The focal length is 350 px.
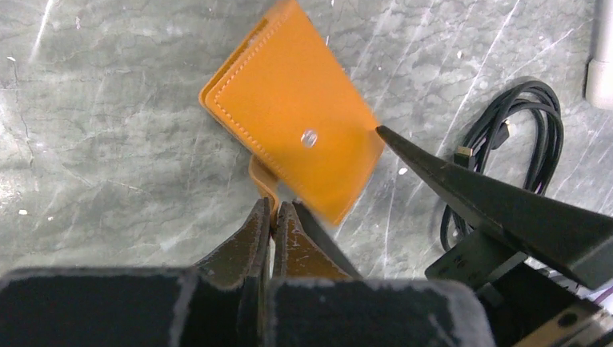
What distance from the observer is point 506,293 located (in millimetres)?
150

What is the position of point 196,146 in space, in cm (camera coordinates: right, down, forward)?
(-5.9, -1.5, 18.3)

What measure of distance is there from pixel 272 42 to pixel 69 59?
0.292 ft

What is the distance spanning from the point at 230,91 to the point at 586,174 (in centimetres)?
46.0

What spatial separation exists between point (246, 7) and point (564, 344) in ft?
0.615

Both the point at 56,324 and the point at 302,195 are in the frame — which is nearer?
the point at 56,324

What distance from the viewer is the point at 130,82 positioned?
15.8cm

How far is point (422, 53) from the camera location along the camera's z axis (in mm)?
239

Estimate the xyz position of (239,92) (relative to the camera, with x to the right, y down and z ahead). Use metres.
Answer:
(-0.030, -0.036, 0.151)

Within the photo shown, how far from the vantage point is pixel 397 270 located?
302 mm

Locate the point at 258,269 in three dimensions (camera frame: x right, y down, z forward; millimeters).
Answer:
(-11, 22, 78)

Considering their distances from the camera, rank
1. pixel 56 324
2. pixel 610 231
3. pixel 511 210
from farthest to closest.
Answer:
pixel 511 210, pixel 610 231, pixel 56 324

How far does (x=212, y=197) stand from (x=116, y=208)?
0.164 feet

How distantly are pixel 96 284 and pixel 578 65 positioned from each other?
1.420ft

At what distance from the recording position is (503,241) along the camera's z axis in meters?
0.157

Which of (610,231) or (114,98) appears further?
(114,98)

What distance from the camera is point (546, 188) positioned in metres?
0.354

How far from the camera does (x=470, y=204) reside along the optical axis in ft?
0.482

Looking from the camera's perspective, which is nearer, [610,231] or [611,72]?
[610,231]

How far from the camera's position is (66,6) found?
0.451ft

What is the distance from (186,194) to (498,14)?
260 millimetres

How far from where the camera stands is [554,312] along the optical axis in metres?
0.132

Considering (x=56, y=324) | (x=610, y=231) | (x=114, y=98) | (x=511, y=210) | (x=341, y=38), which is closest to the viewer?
(x=56, y=324)
